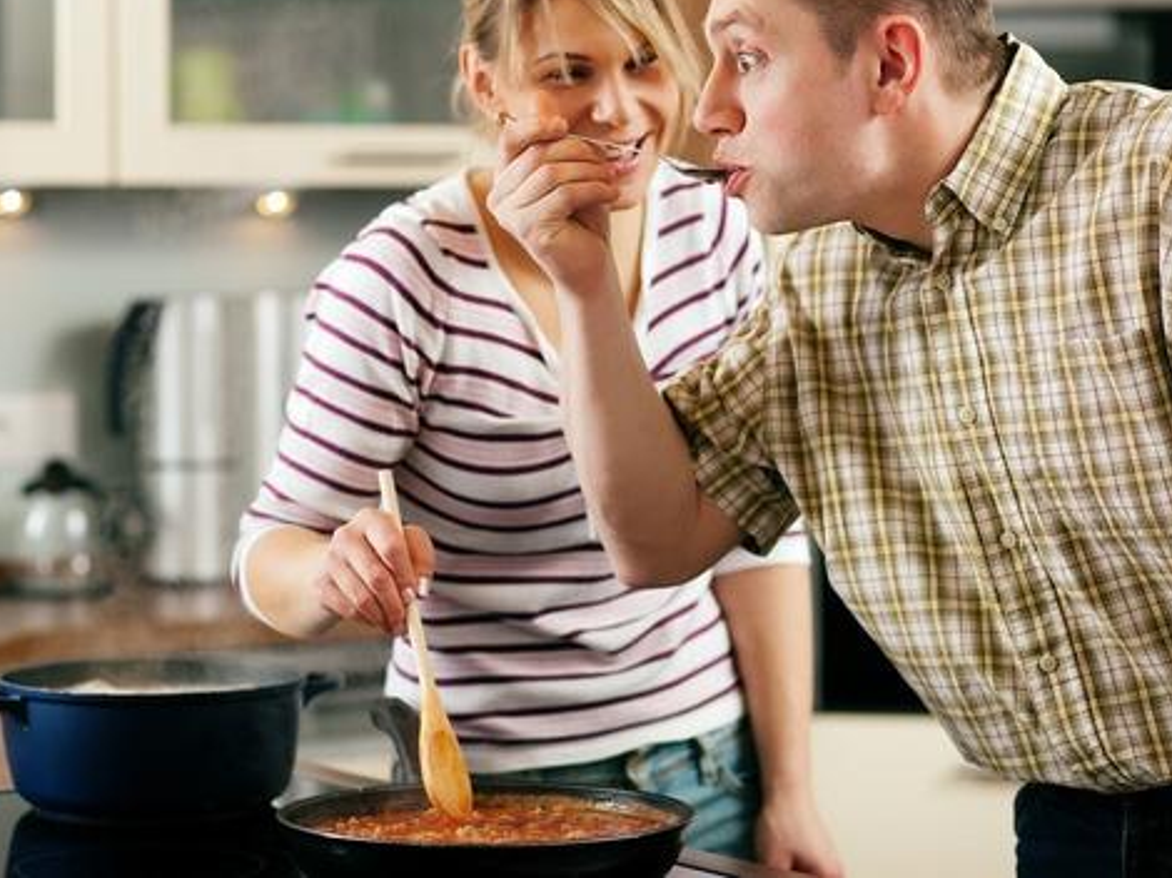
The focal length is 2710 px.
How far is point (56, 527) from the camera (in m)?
3.72
